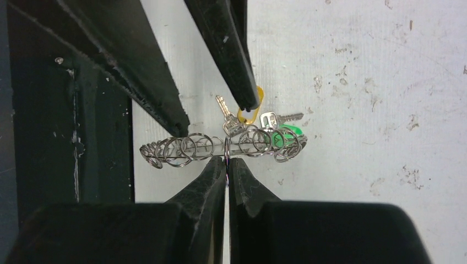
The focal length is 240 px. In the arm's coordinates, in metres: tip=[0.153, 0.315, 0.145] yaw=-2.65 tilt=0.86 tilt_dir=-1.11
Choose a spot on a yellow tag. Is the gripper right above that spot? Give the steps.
Yellow tag: at (247, 120)
Where the gripper would land: (224, 144)
Gap right in the picture ≈ 0.027 m
Gap up in the picture ≈ 0.029 m
Picture right, in the arm's axes = (cos(yaw), sin(yaw)) = (cos(-2.65), sin(-2.65)) = (-0.882, -0.472)
Picture up, in the arm's axes = (-sin(yaw), cos(yaw)) = (0.472, -0.882)
Move = gap right × picture right + gap up × picture up = 0.027 × (-0.882, -0.472) + 0.029 × (0.472, -0.882) = (-0.010, -0.038) m
Goal = tip + move = (0.153, 0.315) + (-0.010, -0.038) = (0.143, 0.277) m
Distance to move = √((-0.010)² + (-0.038)²) = 0.039 m
Lined up (within 0.02 m)? 0.039 ≥ 0.02, so no
